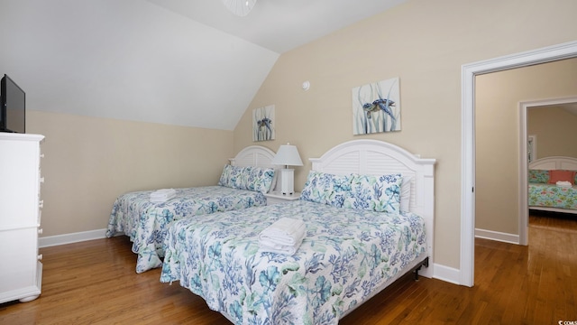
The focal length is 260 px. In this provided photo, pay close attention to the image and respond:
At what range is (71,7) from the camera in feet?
8.32

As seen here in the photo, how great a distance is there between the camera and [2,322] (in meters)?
1.78

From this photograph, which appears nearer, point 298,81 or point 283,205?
point 283,205

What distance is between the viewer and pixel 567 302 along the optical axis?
1985 millimetres

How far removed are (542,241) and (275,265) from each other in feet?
14.0

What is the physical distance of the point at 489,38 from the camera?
2.23 meters

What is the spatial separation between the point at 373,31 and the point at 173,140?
345 centimetres

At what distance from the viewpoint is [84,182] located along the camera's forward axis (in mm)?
3600

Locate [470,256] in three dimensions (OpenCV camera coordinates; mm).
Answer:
(1622, 841, 2316)

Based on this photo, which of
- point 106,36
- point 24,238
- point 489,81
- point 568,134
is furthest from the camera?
point 568,134

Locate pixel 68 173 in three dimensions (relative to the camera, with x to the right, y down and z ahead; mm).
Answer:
(-2956, 151, 3480)

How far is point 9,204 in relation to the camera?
1.99 metres

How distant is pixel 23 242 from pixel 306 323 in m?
2.30

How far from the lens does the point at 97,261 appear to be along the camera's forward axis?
9.37 feet

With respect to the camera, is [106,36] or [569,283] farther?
[106,36]

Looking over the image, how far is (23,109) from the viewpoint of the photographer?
102 inches

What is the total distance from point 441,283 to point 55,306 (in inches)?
126

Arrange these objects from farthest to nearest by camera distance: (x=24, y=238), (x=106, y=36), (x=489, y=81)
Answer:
(x=489, y=81) → (x=106, y=36) → (x=24, y=238)

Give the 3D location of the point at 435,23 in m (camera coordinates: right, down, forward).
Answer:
(1.43, -1.34, 2.51)

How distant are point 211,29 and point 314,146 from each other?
202 centimetres

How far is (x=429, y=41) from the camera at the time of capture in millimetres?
2562

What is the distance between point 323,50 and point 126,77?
8.64 ft

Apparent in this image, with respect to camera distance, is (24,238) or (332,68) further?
(332,68)
